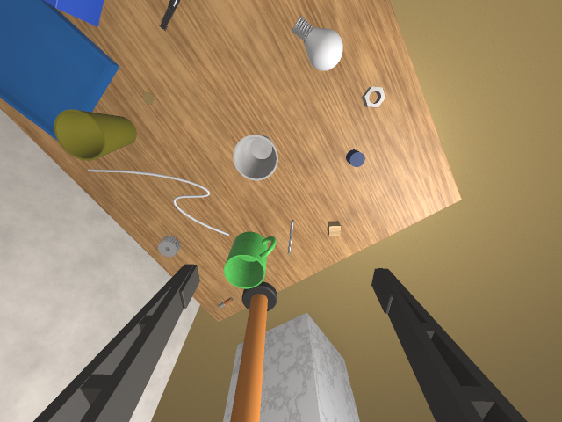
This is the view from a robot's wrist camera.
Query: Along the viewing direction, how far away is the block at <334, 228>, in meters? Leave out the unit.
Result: 0.507
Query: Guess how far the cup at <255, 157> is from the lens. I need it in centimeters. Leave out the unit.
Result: 46.7
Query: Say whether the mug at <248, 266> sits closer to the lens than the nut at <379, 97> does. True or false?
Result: false
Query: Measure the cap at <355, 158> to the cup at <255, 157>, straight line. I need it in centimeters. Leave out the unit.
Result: 19.3
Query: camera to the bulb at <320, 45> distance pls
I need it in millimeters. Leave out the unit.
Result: 353
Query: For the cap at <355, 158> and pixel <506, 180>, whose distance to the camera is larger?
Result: pixel <506, 180>
